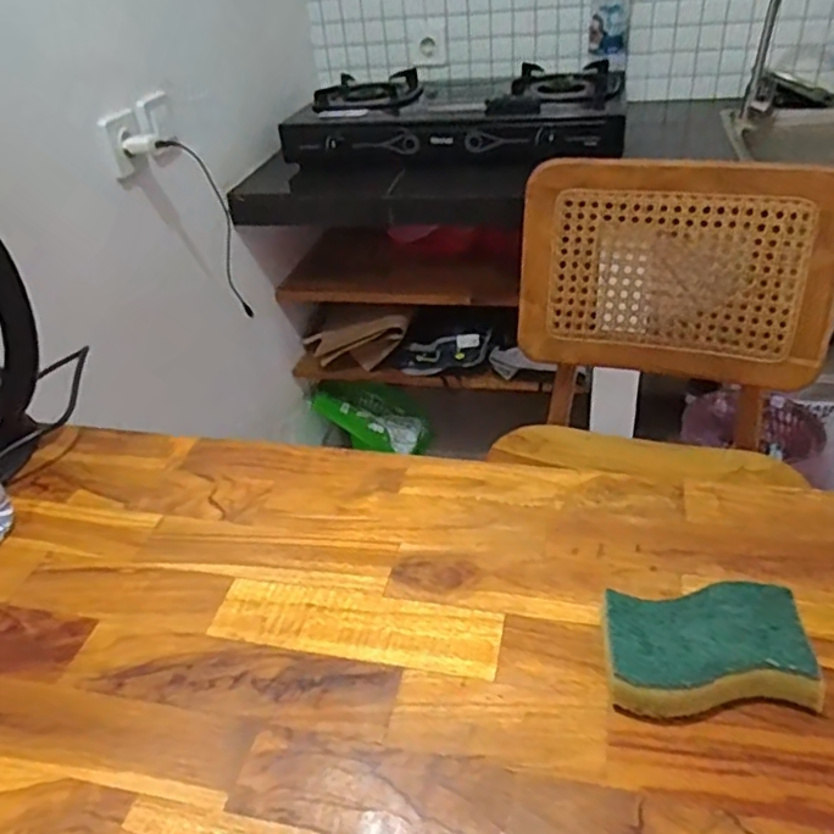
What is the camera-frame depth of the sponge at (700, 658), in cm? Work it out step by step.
Edges: (605, 657), (813, 648)
Actual size across the view ≈ 11.9 cm
Size in pixels = sqrt((813 - 605)^2 + (657 - 648)^2) = 208 px
Focal length ≈ 700 px
Depth = focal length * actual size / size in pixels = 700 * 11.9 / 208 = 40.0 cm
